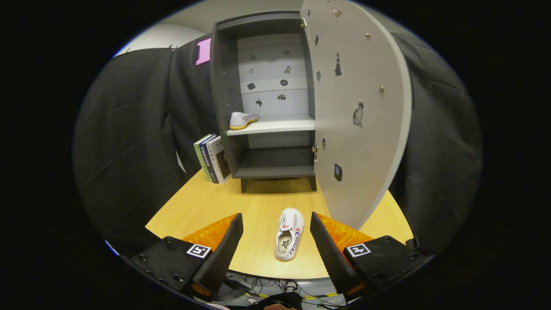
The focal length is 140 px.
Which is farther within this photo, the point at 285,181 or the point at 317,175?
the point at 285,181

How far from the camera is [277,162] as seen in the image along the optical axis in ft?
2.059

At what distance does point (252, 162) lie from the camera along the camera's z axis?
64.8 centimetres

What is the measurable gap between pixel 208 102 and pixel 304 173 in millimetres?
788

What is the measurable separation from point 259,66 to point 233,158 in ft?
1.809

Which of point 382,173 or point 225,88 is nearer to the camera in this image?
point 382,173

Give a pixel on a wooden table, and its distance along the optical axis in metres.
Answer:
(202, 206), 0.540 metres

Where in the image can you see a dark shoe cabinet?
(262,103)

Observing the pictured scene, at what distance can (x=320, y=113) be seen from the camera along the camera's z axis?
367 mm

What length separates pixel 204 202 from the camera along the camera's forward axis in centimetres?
56.8

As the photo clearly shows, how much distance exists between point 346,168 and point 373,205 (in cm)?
10.7

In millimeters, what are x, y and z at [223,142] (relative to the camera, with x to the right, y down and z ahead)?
(-205, -77, 484)

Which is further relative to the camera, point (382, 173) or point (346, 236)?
point (382, 173)

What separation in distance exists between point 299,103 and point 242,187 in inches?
21.68

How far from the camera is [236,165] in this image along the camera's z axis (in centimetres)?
58.4

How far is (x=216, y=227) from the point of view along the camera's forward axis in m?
0.106

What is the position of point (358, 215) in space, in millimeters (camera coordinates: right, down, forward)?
(141, 112, 203)

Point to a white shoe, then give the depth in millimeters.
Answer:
(289, 234), 369 millimeters

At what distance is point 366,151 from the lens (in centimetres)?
17.4

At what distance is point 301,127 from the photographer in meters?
0.458
